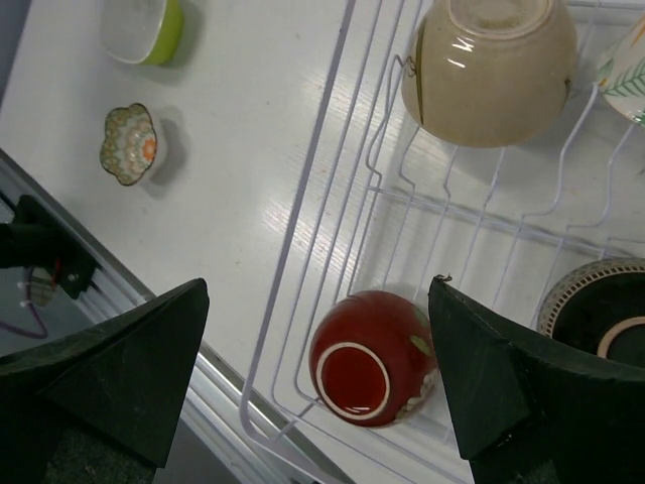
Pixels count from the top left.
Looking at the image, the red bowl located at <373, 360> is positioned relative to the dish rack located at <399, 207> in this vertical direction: down.
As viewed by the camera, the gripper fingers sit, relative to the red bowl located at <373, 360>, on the left.
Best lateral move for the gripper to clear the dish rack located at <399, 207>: left.
